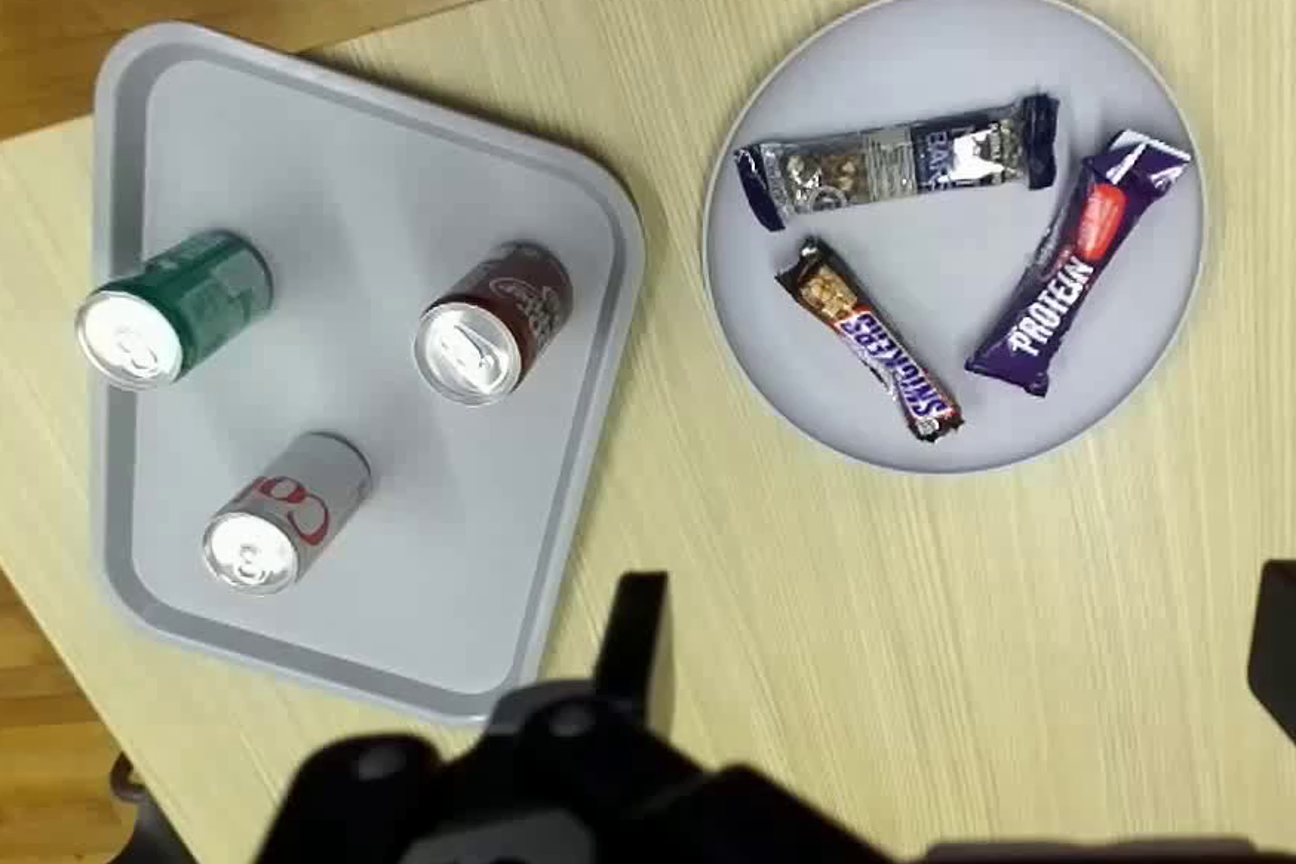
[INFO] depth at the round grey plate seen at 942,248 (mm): 590
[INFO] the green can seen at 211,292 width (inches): 2.3
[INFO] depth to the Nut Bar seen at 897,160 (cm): 55.1
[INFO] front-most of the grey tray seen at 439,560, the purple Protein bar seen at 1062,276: purple Protein bar
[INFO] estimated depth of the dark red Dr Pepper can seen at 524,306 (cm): 54.4
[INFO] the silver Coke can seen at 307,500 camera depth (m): 0.605
